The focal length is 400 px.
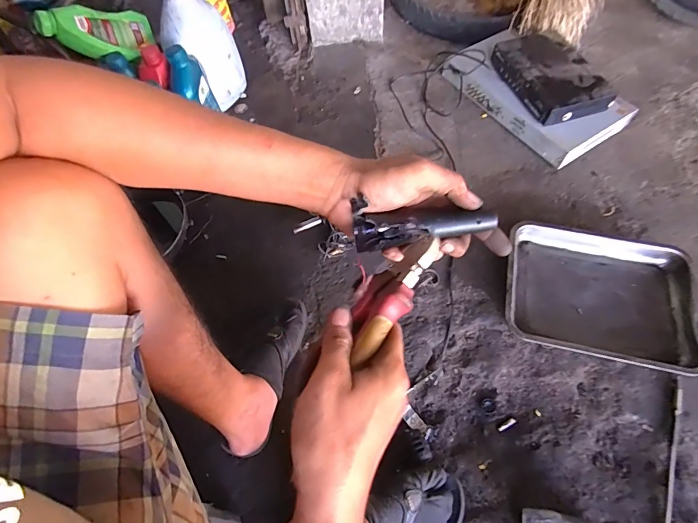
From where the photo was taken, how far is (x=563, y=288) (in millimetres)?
811

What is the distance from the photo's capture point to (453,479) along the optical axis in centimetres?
64.3

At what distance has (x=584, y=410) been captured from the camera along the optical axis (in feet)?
2.308

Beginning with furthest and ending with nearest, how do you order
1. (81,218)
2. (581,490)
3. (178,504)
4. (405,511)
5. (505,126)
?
(505,126)
(581,490)
(405,511)
(178,504)
(81,218)

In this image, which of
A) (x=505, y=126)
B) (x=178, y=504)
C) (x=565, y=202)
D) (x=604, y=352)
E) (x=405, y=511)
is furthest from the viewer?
(x=505, y=126)

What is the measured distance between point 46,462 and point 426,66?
1.171m

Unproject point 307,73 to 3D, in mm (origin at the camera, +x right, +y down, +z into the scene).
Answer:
(-121, -545, 1154)

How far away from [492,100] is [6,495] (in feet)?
3.687

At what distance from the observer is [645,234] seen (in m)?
0.859

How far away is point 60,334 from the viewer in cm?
29.0

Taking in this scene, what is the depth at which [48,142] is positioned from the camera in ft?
0.987

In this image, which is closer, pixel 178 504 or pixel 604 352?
pixel 178 504

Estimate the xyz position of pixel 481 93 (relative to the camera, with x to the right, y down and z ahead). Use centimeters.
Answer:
(34.7, -43.9, 103.8)

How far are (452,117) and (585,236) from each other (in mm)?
447

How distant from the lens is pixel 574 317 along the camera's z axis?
78.2 cm

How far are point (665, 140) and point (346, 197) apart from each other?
1.037 metres

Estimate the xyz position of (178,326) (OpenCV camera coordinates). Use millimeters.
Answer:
(-174, 67, 406)

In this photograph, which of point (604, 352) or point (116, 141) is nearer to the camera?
point (116, 141)

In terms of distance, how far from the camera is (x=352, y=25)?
115.3 cm

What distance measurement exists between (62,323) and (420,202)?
12.04 inches

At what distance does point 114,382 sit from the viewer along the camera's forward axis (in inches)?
12.57

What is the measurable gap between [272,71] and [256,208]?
510 millimetres

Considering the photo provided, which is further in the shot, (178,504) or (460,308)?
(460,308)
